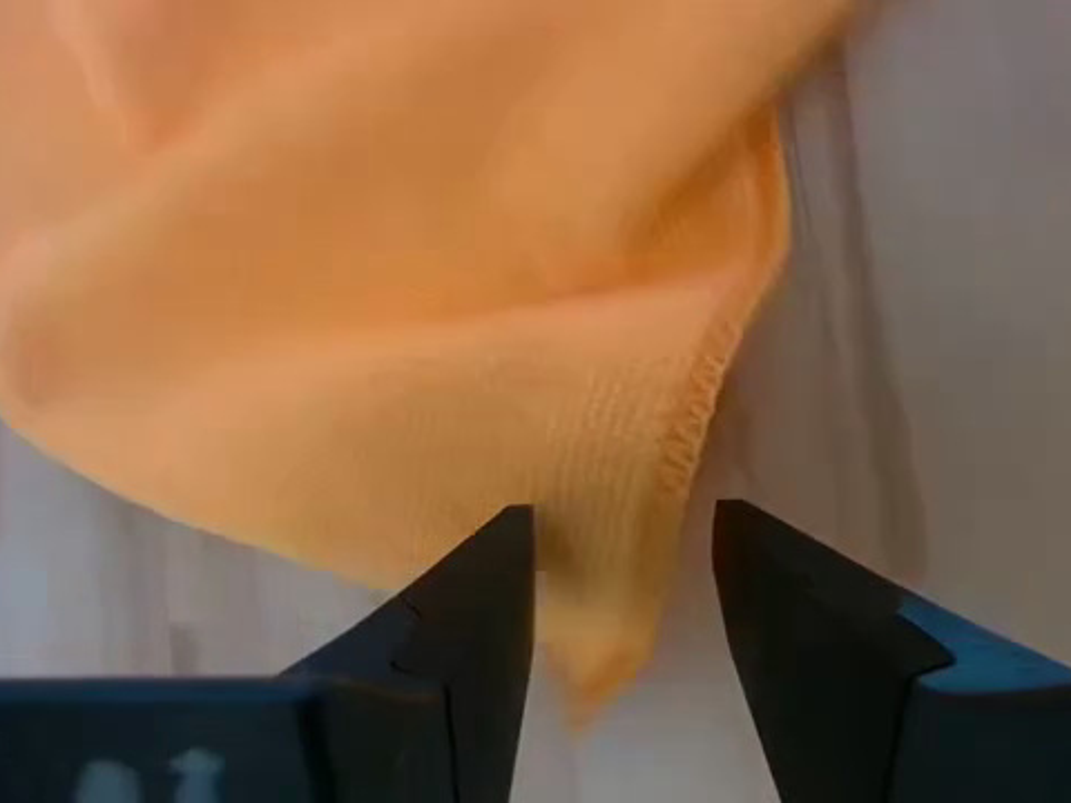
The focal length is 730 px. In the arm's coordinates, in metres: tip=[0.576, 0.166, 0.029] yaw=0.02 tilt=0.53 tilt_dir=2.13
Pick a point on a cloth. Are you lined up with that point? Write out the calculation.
Cloth: pixel (331, 253)
Going straight down, the gripper lands at: (623, 533)
Gap right in the image ≈ -0.058 m
Gap up in the image ≈ 0.052 m
Image right, in the arm's axes = (cos(yaw), sin(yaw)) = (cos(0.02), sin(0.02)) = (1.000, 0.020)
Image up, in the arm's axes = (-sin(yaw), cos(yaw)) = (-0.020, 1.000)
Move = gap right · image right + gap up · image up = -0.058 · (1.000, 0.020) + 0.052 · (-0.020, 1.000) = (-0.059, 0.051) m
Target = tip + move = (0.576, 0.166) + (-0.059, 0.051) = (0.517, 0.217) m
Length of the move = √((-0.059)² + 0.051²) = 0.078 m
Lined up (within 0.02 m)? 0.078 ≥ 0.02, so no
